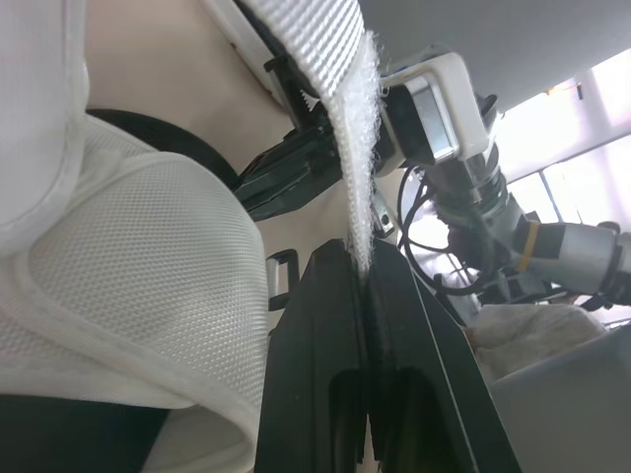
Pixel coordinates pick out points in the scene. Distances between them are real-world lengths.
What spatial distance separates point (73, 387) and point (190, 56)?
0.25 metres

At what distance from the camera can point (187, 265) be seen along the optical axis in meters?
0.12

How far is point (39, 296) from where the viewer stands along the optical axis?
0.09m

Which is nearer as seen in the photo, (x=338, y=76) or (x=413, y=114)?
(x=338, y=76)

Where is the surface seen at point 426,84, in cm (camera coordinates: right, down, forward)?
(4.5, -6.3, 16.1)

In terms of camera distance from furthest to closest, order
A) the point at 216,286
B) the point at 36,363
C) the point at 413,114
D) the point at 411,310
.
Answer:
the point at 413,114
the point at 216,286
the point at 36,363
the point at 411,310

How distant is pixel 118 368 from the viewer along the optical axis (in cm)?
9.5

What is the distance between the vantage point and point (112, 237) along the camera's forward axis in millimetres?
106

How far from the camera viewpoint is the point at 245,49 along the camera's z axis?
0.32 metres

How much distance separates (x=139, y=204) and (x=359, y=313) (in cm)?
8.5

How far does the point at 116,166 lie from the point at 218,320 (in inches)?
2.28

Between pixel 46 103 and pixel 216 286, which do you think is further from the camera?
pixel 216 286

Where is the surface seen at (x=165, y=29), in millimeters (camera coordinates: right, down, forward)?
(-106, -143, 266)

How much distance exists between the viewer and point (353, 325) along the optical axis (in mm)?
63

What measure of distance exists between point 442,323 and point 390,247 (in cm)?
2.0

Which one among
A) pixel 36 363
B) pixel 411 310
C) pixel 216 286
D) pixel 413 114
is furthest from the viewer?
pixel 413 114

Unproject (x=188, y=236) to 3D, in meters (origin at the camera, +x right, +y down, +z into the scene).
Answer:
(-0.042, 0.000, 0.126)

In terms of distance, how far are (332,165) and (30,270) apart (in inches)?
5.91

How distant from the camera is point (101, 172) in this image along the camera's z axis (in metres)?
0.11

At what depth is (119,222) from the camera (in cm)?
11.1

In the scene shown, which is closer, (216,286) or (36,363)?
(36,363)

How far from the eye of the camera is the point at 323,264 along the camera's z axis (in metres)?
0.08

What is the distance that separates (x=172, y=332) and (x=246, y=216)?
67mm
